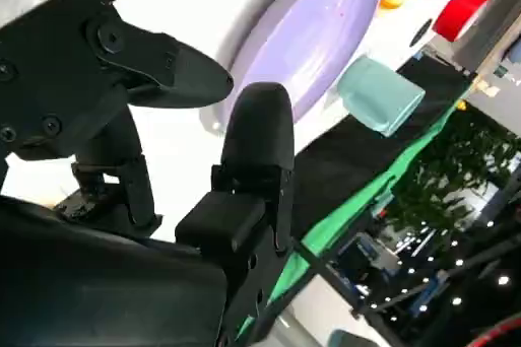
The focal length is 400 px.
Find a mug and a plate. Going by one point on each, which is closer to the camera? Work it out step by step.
Mug: at (379, 95), depth: about 51.6 cm
Plate: at (316, 30), depth: about 37.3 cm
Comparison: 37.3 < 51.6
Closer to the camera: plate
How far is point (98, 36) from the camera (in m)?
0.077
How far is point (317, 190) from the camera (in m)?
0.977
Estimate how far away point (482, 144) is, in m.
4.091
